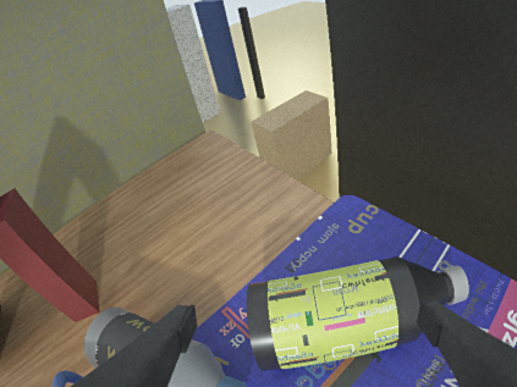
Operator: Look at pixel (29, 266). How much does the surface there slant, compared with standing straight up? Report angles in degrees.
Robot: 0
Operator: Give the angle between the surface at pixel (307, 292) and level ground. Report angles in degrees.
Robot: 10
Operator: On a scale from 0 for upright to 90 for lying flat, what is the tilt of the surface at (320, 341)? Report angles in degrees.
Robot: 39
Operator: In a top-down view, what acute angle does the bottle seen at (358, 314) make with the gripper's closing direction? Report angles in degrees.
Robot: 6
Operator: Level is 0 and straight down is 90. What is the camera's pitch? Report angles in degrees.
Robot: 43
